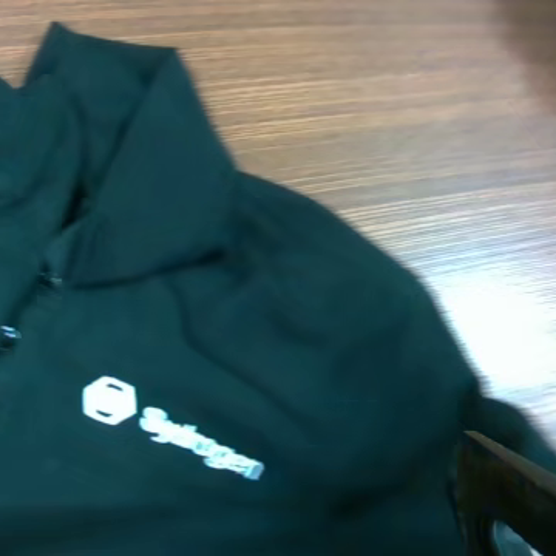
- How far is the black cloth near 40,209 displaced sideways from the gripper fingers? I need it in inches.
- left 3.3 inches
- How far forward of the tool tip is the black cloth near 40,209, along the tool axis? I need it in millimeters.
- roughly 165 millimeters
